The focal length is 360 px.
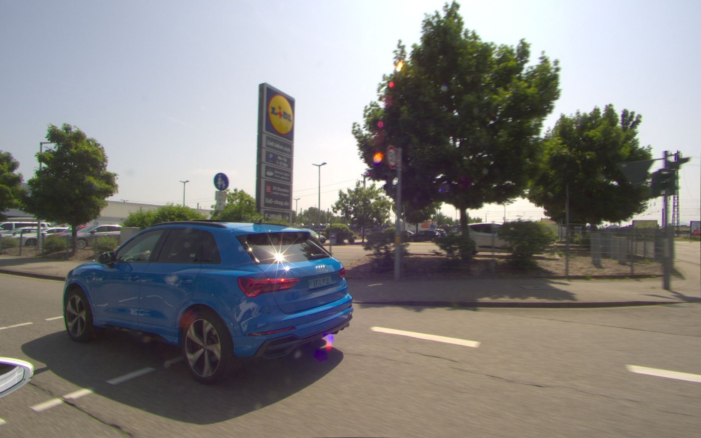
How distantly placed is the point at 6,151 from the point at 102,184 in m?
16.0

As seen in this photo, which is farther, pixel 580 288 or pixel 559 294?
pixel 580 288

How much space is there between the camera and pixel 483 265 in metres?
11.8

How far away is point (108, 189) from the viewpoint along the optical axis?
18211 mm

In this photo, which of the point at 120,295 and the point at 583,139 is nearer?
the point at 120,295

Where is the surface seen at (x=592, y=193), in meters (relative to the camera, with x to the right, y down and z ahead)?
(14.22, -1.84, 21.08)

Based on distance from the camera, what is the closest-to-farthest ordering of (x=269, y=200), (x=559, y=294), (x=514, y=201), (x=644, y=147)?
(x=559, y=294) → (x=514, y=201) → (x=269, y=200) → (x=644, y=147)

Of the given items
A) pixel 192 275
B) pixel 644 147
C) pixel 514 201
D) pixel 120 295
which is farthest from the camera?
pixel 644 147

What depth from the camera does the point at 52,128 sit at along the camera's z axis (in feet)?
57.2

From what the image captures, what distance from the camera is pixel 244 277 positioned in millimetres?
3307

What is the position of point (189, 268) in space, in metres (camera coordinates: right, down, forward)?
(-1.70, 0.43, 3.79)

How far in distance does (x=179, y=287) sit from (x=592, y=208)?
23.1 metres

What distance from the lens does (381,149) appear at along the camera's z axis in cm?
1210

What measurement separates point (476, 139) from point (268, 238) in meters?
8.33

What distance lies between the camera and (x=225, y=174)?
1232 cm

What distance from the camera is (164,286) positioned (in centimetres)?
389

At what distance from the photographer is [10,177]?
82.1ft

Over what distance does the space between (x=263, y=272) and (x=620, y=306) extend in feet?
23.5

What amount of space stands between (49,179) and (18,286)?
394 inches

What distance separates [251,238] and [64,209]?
19070mm

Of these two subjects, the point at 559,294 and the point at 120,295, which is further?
the point at 559,294

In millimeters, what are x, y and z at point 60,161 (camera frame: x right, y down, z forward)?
(-13848, -2930, 17086)

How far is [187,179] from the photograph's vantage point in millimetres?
37865
